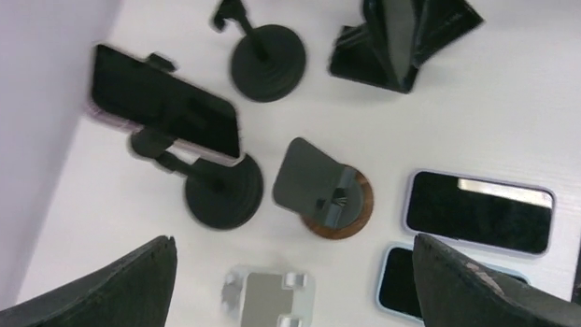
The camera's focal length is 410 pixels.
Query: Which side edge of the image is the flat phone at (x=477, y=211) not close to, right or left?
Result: Left.
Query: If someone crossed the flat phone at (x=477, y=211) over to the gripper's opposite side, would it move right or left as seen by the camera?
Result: Left.
